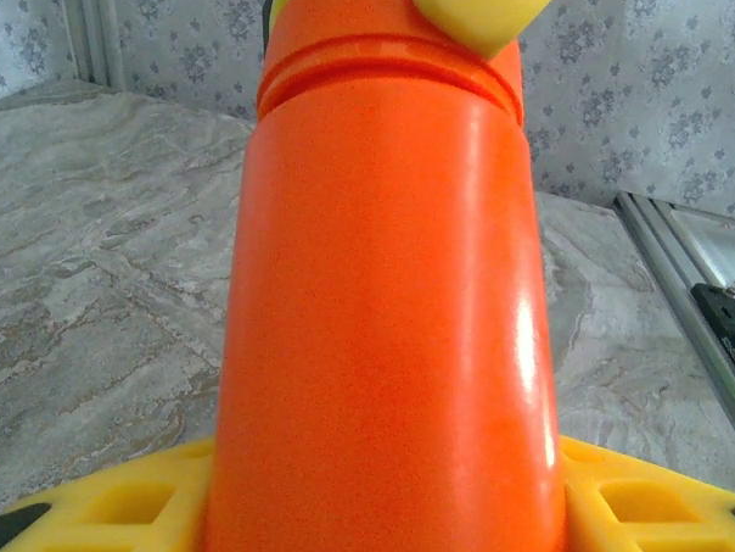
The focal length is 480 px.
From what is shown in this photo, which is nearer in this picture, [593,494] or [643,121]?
[593,494]

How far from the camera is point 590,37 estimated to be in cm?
55.2

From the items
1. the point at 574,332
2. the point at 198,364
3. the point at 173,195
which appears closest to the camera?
the point at 198,364

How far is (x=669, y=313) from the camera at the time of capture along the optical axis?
0.437 meters

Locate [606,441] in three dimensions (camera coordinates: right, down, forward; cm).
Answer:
(15.5, 10.7, 30.3)

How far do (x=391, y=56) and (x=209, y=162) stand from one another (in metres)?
0.465

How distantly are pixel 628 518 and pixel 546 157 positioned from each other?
25.26 inches

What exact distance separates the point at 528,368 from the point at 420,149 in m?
0.033

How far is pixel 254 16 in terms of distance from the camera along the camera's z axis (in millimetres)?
590

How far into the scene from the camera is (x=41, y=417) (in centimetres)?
24.9

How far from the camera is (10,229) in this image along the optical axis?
14.10 inches

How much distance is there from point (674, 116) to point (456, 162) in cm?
66.8

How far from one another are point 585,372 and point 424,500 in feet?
1.120

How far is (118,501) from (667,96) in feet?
2.288

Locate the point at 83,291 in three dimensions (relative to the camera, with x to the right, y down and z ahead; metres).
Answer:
(-0.191, 0.011, 0.323)

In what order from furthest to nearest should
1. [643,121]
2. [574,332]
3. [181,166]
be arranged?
[643,121] → [181,166] → [574,332]

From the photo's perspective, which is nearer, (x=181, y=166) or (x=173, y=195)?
(x=173, y=195)

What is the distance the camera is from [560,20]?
54.7 cm

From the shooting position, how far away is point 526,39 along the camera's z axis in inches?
22.23

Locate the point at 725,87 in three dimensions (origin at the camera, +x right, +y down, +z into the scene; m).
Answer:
(0.431, -0.227, 0.559)

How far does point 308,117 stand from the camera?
0.221ft

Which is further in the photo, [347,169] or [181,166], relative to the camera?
[181,166]

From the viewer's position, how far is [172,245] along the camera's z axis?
379 millimetres
